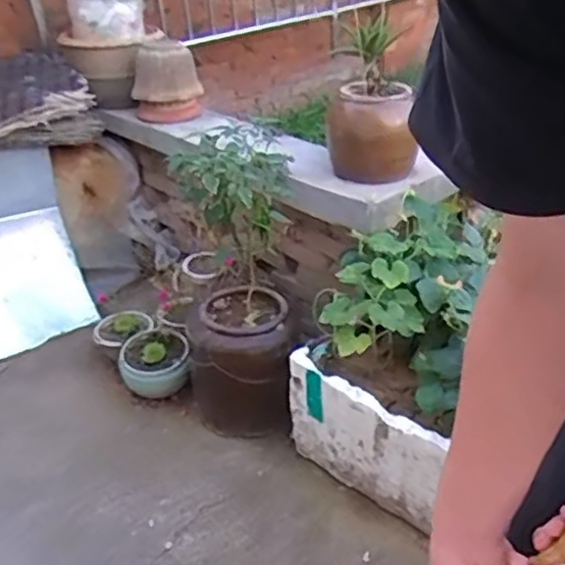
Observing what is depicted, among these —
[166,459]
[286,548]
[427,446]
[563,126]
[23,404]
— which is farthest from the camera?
[23,404]

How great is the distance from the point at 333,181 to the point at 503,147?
135.2cm

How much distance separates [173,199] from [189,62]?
0.438 m

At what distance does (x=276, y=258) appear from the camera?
1.867 meters

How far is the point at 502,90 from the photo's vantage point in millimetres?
342

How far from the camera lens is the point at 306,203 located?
1573mm

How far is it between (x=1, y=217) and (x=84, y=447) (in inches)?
27.70

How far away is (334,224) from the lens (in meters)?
1.634

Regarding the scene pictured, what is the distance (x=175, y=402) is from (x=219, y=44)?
161.4 centimetres

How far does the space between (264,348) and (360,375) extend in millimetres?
225

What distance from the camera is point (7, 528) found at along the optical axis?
136.9 cm

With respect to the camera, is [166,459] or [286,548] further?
[166,459]

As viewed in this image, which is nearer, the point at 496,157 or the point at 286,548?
the point at 496,157

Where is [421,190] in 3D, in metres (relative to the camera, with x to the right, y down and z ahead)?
(0.341, -0.225, 1.622)

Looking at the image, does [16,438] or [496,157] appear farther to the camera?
[16,438]

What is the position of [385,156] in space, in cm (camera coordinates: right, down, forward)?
(24.8, -30.4, 159.9)

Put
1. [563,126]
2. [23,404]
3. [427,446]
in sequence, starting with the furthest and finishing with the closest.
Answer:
1. [23,404]
2. [427,446]
3. [563,126]

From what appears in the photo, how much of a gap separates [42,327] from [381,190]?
1146mm

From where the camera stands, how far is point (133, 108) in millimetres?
2025

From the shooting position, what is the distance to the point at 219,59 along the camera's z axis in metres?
2.665

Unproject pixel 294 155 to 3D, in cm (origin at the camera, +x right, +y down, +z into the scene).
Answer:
(3.0, -31.0, 161.5)

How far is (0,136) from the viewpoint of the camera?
167.0cm

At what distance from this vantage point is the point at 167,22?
237.4 centimetres
